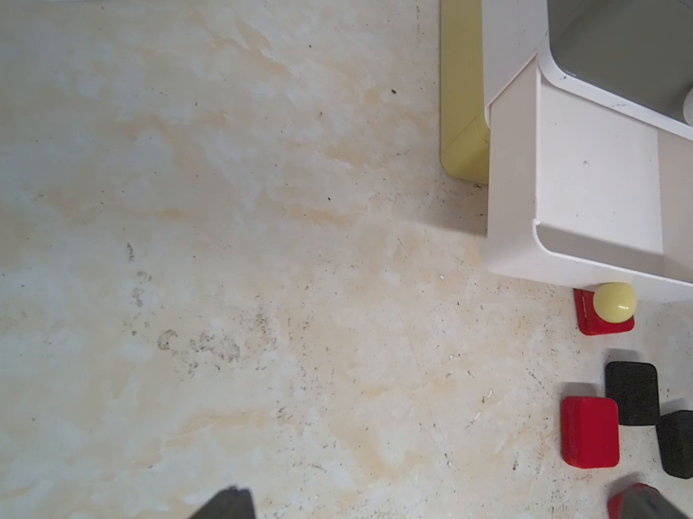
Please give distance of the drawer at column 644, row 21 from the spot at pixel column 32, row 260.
35.4 cm.

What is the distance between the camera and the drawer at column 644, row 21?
17.9 cm.

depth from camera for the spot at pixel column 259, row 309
29.2 cm.

